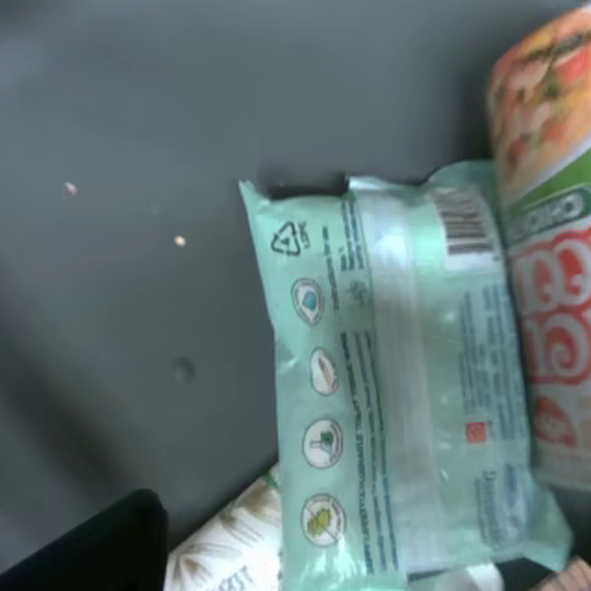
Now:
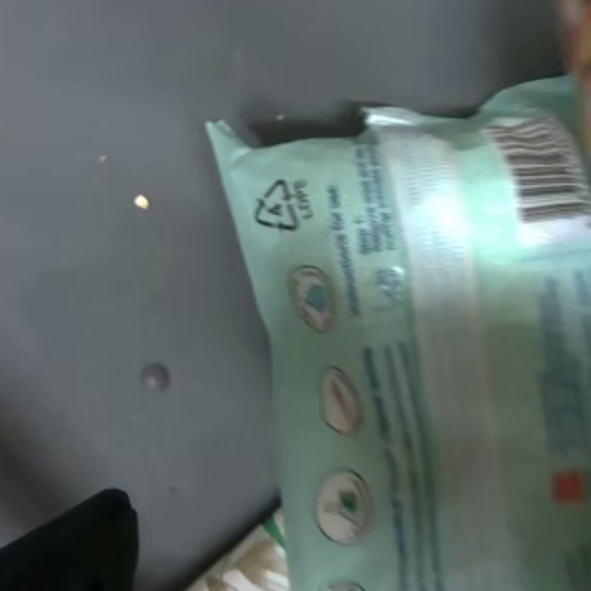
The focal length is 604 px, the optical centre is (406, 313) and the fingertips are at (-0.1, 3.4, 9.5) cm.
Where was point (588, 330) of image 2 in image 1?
[490, 326]
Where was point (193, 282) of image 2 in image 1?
[215, 298]
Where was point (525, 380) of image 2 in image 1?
[447, 353]
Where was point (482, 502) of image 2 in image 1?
[418, 435]
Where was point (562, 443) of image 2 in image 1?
[473, 401]
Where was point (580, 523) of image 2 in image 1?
[484, 457]
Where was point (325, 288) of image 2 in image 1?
[316, 293]
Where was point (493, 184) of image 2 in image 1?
[431, 230]
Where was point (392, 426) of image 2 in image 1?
[358, 385]
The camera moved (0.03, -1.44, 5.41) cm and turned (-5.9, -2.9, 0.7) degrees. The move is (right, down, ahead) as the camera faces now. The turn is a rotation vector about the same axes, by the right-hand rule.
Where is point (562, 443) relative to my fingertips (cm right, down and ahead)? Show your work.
In image 1: (473, 401)
Lens distortion: small
Without the rotation = (473, 401) rotated by (5.9, 2.9, -0.7) degrees = (504, 338)
Disparity in y = 338 - 443 = -105 px
Pixels from centre = 338 - 313 = 25 px
Depth = (focal length * move down - pixels from centre * move ahead) / disparity = (604 * (-1.44) - 25 * 5.41) / (-105) = (-869.76 - 135.25) / (-105) = -1005.01 / (-105) = 9.6 cm
Right of the camera = (x - centre x) * depth / focal length = (562 - 406) * 9.6 / 604 = 2.5 cm
Down from the camera = (y - centre y) * depth / focal length = (443 - 313) * 9.6 / 604 = 2.1 cm
From the fingertips = (right, down, depth) - fingertips = (2.5, 2.1, 9.6) - (-0.1, 3.4, 9.5) = (2.6, -1.3, 0.1) cm
Between the fingers? maybe
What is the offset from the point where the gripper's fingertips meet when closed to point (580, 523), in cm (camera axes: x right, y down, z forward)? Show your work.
In image 1: (484, 457)
Lens distortion: small
Without the rotation = (484, 457) rotated by (5.9, 2.9, -0.7) degrees = (515, 392)
Disparity in y = 392 - 523 = -131 px
Pixels from centre = 392 - 313 = 79 px
Depth = (focal length * move down - pixels from centre * move ahead) / disparity = (604 * (-1.44) - 79 * 5.41) / (-131) = (-869.76 - 427.39) / (-131) = -1297.15 / (-131) = 9.9 cm
Right of the camera = (x - centre x) * depth / focal length = (580 - 406) * 9.9 / 604 = 2.9 cm
Down from the camera = (y - centre y) * depth / focal length = (523 - 313) * 9.9 / 604 = 3.4 cm
From the fingertips = (right, down, depth) - fingertips = (2.9, 3.4, 9.9) - (-0.1, 3.4, 9.5) = (3.0, 0.0, 0.4) cm
Between the fingers? maybe
